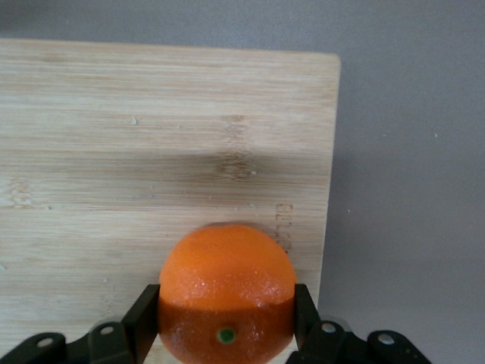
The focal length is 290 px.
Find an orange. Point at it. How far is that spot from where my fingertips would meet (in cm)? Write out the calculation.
Where the fingertips would meet: pixel (226, 296), depth ≈ 16.4 cm
Orange: pixel (228, 277), depth ≈ 12.9 cm
Ahead = object depth - fingertip depth = 12.9 - 16.4 = -3.5 cm
Right of the fingertips ≈ 0.3 cm
Down from the fingertips ≈ -2.2 cm
Straight-line distance = √(ahead² + right² + down²) = √((-3.5)² + 0.3² + (-2.2)²) = 4.1 cm
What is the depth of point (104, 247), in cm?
17.6
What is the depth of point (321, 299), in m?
0.20
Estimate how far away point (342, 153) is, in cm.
18.2
